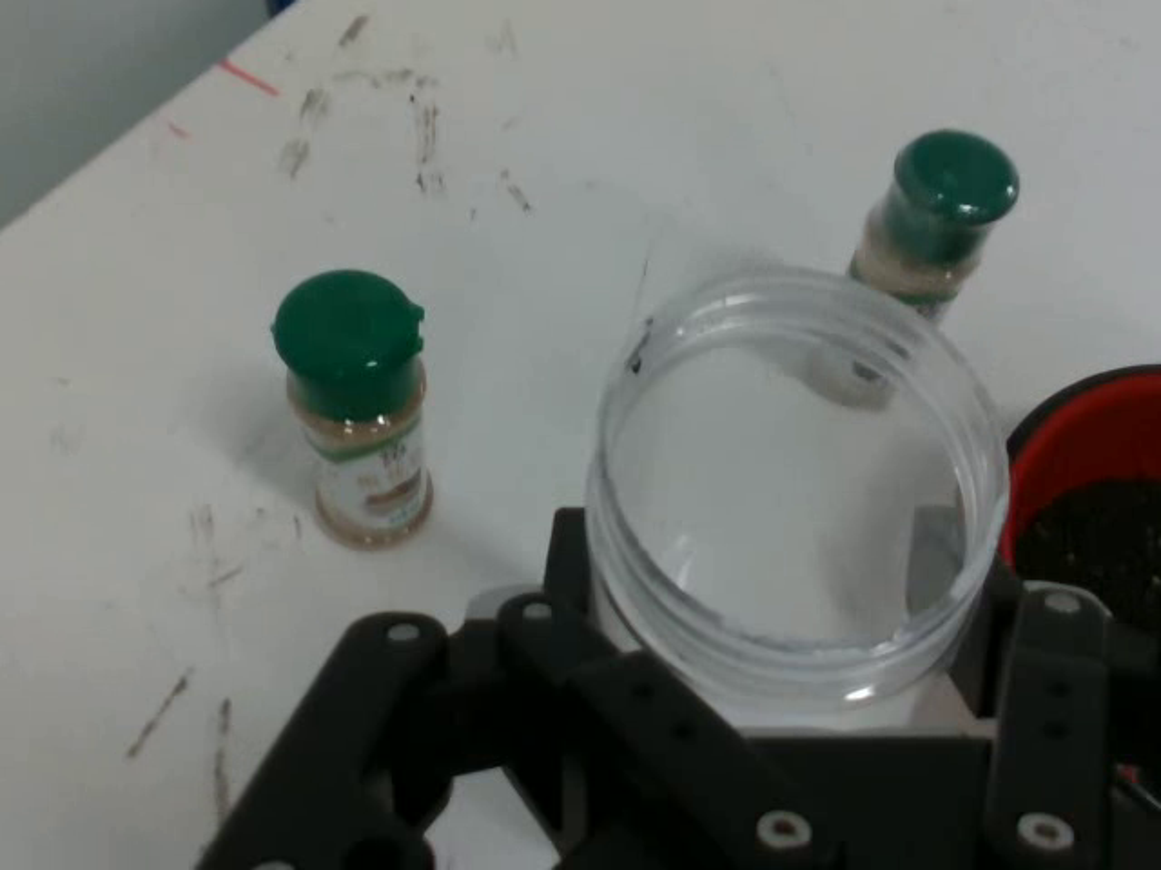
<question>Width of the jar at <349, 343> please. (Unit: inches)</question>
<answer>Looks like 1.3 inches.</answer>
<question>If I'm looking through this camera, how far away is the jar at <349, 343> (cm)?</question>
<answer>Somewhere near 27.8 centimeters.</answer>
